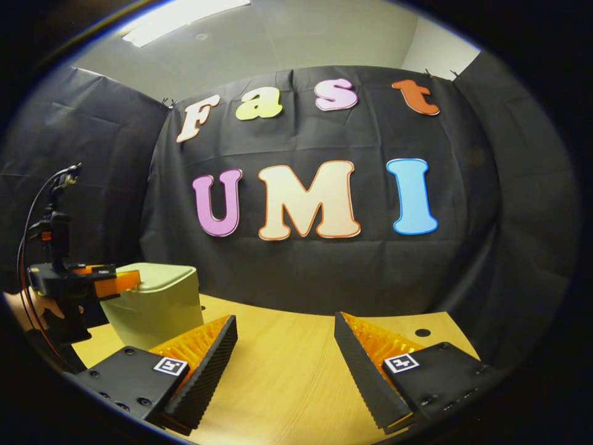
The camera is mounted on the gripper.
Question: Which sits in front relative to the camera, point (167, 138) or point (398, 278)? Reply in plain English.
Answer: Of the two, point (167, 138) and point (398, 278), the one nearest the camera is point (398, 278).

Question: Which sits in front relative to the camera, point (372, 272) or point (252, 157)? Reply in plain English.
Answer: Of the two, point (372, 272) and point (252, 157), the one nearest the camera is point (372, 272).

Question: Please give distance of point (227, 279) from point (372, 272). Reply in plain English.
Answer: The Euclidean distance from point (227, 279) to point (372, 272) measures 0.607 m.

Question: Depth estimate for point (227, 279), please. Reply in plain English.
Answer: Point (227, 279) sits 0.805 m from the camera.

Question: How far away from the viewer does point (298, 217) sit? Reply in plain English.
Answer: The range from the camera to point (298, 217) is 0.729 m.

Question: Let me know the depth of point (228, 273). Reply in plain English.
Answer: By my estimate, point (228, 273) is 0.803 m from the camera.

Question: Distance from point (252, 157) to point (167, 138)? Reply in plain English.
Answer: Taking depth into account, point (167, 138) and point (252, 157) are 0.693 m apart.

